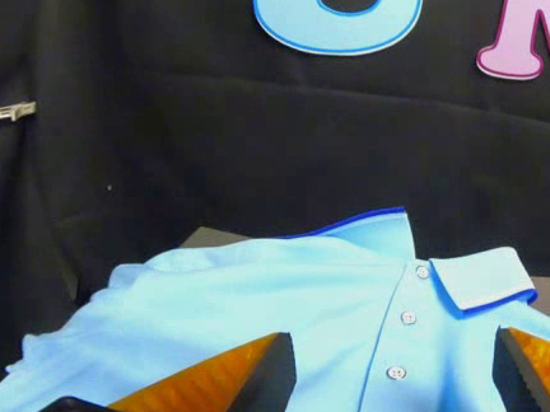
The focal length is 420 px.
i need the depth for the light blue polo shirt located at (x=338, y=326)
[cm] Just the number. 21.5
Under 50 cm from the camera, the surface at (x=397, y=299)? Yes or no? Yes
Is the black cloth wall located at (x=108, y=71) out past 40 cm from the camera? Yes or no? Yes
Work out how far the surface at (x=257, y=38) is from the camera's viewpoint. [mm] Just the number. 670
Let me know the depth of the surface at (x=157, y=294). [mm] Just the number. 240
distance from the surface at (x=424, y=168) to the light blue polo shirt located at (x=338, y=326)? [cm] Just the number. 58.5
